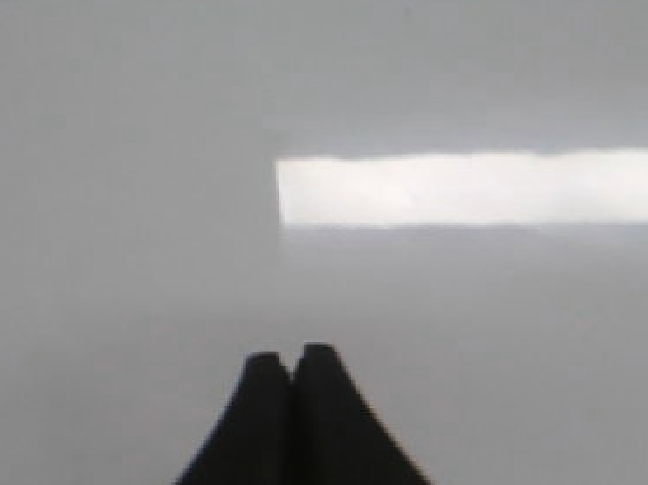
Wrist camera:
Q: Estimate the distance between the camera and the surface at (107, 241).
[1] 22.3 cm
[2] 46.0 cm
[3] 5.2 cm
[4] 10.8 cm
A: [1]
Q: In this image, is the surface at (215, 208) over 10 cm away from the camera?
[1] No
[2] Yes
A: [2]
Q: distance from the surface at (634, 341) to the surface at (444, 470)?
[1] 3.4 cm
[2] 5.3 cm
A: [2]
